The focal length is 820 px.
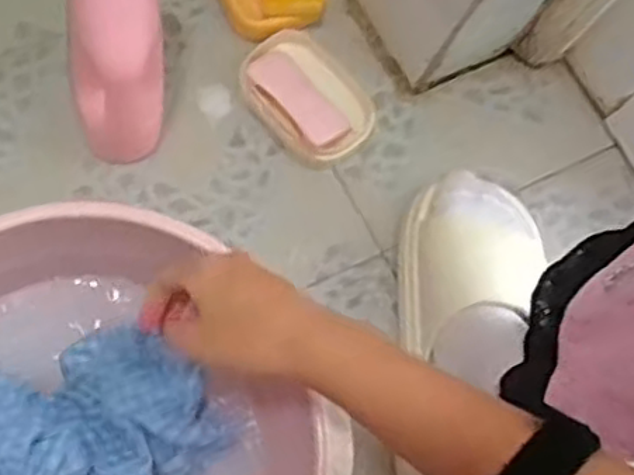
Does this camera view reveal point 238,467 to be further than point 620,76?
No

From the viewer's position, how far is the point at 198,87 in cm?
70.6

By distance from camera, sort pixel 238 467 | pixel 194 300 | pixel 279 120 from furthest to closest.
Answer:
1. pixel 279 120
2. pixel 238 467
3. pixel 194 300

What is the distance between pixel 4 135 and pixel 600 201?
0.515 m

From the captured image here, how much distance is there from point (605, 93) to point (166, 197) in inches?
15.10

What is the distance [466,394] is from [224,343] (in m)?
0.123

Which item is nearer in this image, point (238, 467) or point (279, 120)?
point (238, 467)

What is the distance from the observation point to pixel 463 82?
30.74 inches

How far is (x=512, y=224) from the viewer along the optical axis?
2.202 ft

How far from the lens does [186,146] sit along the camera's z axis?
693mm

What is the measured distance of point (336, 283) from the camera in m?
0.678

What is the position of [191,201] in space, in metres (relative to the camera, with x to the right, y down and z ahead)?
(-0.106, -0.030, 0.681)

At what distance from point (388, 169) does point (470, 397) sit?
37.2 cm

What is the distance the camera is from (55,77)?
2.257 feet

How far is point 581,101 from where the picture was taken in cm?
77.6

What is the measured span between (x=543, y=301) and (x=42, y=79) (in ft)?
1.452

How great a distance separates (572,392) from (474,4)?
29.4cm

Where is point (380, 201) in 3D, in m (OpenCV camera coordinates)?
(0.050, -0.030, 0.710)

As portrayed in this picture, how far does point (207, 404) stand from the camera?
589mm

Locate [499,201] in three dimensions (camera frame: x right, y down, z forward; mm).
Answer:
(140, -28, 682)

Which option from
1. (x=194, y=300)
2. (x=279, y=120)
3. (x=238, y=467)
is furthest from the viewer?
(x=279, y=120)

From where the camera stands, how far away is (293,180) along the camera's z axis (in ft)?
2.319
